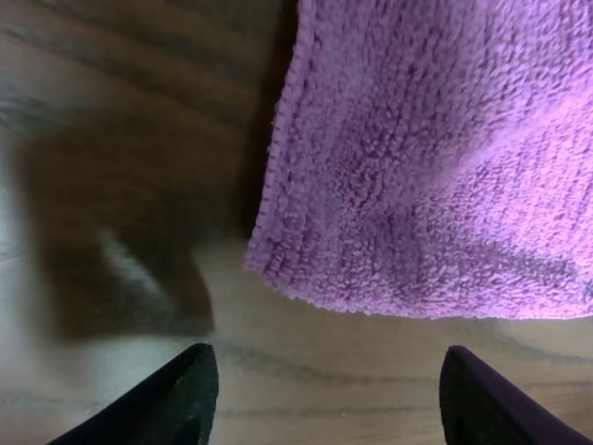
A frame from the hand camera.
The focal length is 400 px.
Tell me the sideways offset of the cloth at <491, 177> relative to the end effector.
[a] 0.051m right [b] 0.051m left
a
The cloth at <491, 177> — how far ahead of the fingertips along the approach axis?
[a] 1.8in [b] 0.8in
a
